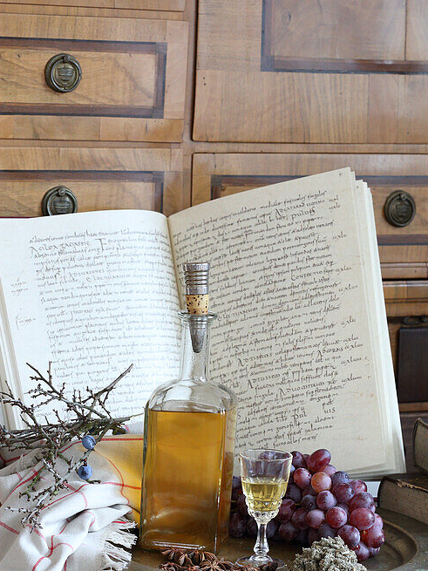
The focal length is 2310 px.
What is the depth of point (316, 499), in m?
2.13
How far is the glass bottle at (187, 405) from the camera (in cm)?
210.4
